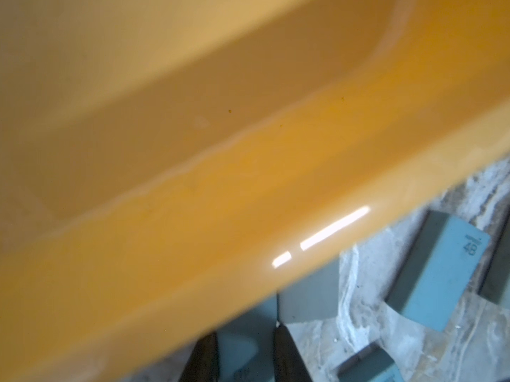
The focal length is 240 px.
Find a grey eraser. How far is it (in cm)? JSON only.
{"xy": [308, 301], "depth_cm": 8.9}
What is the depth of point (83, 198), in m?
0.08
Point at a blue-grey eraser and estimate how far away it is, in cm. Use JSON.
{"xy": [450, 245], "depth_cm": 9.6}
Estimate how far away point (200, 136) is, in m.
0.08
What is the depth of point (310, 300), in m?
0.09
